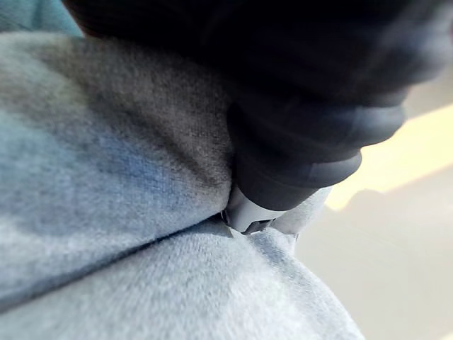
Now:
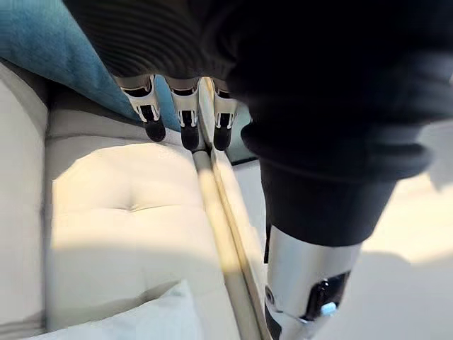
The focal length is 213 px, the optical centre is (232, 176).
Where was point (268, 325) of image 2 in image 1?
on the gripper
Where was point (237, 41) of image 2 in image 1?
on the gripper
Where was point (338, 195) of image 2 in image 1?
on the gripper
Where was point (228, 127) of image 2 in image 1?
moved
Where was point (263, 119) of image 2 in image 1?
on the gripper
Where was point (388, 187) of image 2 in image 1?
on the gripper
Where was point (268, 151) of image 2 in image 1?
on the gripper
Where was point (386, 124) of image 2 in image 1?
on the gripper
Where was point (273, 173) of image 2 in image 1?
on the gripper
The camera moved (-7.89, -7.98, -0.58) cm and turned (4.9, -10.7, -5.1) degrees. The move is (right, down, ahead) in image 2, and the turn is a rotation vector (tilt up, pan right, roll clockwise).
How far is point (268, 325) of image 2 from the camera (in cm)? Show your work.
Same point in image 1: it moves with the camera, so can't triangulate
Depth by eye ≈ 10.1 cm
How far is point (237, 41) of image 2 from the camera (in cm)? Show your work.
Same point in image 1: it moves with the camera, so can't triangulate
Depth by eye ≈ 5.7 cm
